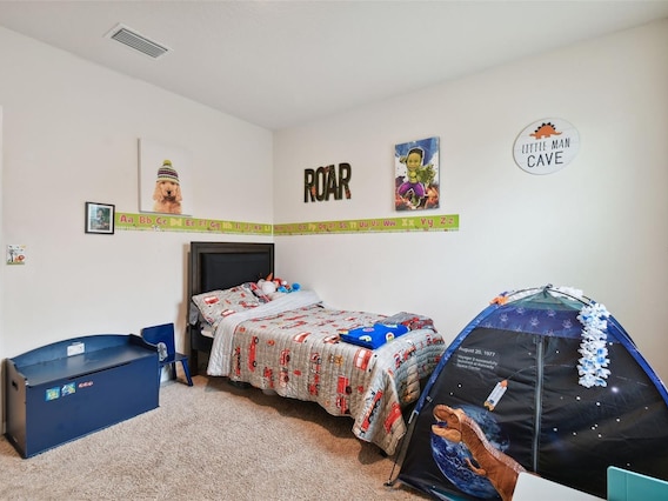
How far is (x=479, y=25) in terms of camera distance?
2.18m

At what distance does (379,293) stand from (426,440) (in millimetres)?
1692

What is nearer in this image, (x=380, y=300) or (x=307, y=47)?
(x=307, y=47)

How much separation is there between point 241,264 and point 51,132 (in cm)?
181

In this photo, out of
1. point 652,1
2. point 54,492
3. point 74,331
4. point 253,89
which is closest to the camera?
point 54,492

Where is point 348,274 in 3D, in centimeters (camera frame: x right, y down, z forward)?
(15, 24, 352)

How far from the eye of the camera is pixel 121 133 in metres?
2.79

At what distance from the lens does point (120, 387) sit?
2.34 meters

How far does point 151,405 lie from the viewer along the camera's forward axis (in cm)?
251

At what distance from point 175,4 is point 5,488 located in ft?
8.75

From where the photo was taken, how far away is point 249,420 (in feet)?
7.86

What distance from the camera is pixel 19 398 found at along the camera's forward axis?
6.64 ft

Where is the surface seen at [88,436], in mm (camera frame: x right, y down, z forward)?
(-1521, 1157, 2170)

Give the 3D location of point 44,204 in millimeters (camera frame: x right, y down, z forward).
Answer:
(-1961, -314, 2368)

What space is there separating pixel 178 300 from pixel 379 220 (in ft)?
6.52

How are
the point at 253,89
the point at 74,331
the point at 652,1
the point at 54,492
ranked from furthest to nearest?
the point at 253,89 → the point at 74,331 → the point at 652,1 → the point at 54,492

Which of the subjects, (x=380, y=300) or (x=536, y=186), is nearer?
(x=536, y=186)

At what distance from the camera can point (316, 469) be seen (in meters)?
1.87

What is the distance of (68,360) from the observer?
2391mm

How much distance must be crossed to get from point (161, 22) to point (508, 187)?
8.58 feet

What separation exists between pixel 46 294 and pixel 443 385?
8.54 ft

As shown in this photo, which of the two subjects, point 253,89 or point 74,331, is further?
point 253,89

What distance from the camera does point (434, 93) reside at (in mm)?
3000
